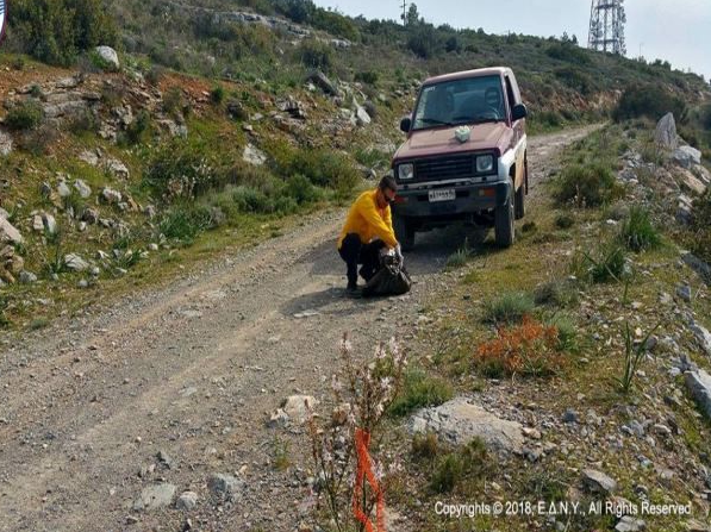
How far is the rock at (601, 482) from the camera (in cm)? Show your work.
Opposite edges: (581, 475), (616, 486)
Physical size ≈ 20.4 cm
Size in the image = √((616 - 581)² + (486 - 475)²) = 37 px
Focal length ≈ 690 px
Depth = focal length · physical size / size in the image = 690 · 20.4 / 37 = 380.4 cm
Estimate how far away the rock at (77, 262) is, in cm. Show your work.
Opposite edges: (64, 257), (89, 268)
Physical size ≈ 39.4 cm
Size in the image = √((89 - 64)² + (268 - 257)²) = 27 px
Depth = focal length · physical size / size in the image = 690 · 39.4 / 27 = 1006.9 cm
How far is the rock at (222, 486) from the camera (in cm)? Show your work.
Opposite edges: (207, 486), (242, 486)
Physical size ≈ 22.2 cm
Size in the image = 242 - 207 = 35 px
Depth = focal length · physical size / size in the image = 690 · 22.2 / 35 = 437.7 cm
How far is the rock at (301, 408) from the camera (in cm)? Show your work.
Opposite edges: (281, 407), (315, 407)
Physical size ≈ 25.5 cm
Size in the image = 315 - 281 = 34 px
Depth = focal length · physical size / size in the image = 690 · 25.5 / 34 = 517.5 cm
